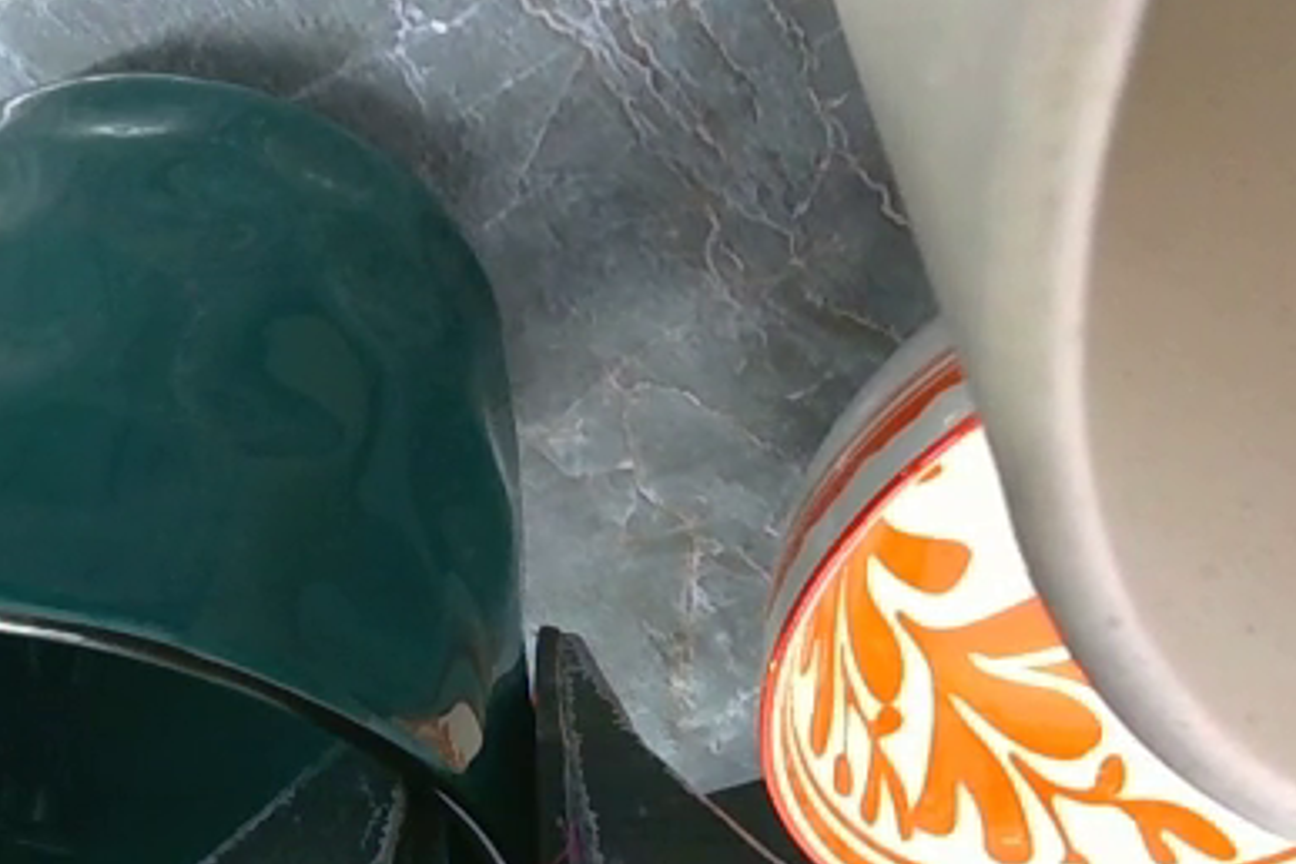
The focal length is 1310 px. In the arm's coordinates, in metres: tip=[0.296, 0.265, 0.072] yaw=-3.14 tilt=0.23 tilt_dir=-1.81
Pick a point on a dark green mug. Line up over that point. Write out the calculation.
Dark green mug: at (105, 507)
Going straight down, the gripper lands at: (496, 657)
Gap right in the picture ≈ -0.033 m
Gap up in the picture ≈ 0.041 m
Picture right, in the arm's axes = (cos(yaw), sin(yaw)) = (cos(-3.14), sin(-3.14)) = (-1.000, -0.002)
Picture up, in the arm's axes = (-sin(yaw), cos(yaw)) = (0.002, -1.000)
Move = gap right · picture right + gap up · picture up = -0.033 · (-1.000, -0.002) + 0.041 · (0.002, -1.000) = (0.033, -0.041) m
New position = tip + move = (0.296, 0.265) + (0.033, -0.041) = (0.329, 0.224) m
Length of the move = √(0.033² + (-0.041)²) = 0.053 m
Lined up to begin with (within 0.02 m)? 0.053 ≥ 0.02, so no
